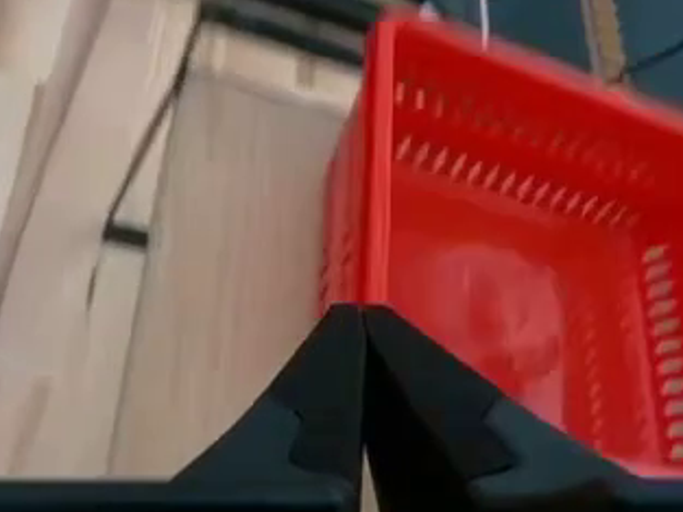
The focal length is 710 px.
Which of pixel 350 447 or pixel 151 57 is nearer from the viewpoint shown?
pixel 350 447

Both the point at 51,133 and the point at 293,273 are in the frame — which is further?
the point at 51,133

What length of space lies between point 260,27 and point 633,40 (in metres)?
2.040

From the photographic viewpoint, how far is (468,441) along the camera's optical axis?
0.067 metres

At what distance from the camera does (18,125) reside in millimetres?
351

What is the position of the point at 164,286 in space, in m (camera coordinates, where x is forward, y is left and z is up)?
(0.206, 0.052, -0.009)

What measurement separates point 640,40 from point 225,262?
7.520ft

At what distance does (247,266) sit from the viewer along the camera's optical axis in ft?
0.722

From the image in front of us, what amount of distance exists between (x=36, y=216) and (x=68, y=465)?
4.69 inches

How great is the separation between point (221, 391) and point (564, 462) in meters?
0.150

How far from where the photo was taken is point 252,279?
0.219 m

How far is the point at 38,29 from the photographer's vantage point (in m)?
0.373

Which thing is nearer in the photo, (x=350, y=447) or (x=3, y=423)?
(x=350, y=447)

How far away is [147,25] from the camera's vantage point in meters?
0.406

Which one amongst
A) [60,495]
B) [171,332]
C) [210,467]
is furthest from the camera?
[171,332]

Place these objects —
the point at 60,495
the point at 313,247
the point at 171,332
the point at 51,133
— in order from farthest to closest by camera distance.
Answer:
the point at 51,133 > the point at 313,247 > the point at 171,332 > the point at 60,495

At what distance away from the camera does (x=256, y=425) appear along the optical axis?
6.8 centimetres

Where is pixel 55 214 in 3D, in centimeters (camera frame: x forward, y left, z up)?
(34.4, 14.3, 2.1)

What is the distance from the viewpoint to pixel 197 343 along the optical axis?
0.671 ft

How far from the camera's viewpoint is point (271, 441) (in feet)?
0.212

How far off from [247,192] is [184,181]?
0.070ft

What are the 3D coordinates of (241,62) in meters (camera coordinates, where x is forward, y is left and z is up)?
(0.425, 0.062, 0.119)

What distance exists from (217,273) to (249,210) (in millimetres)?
25
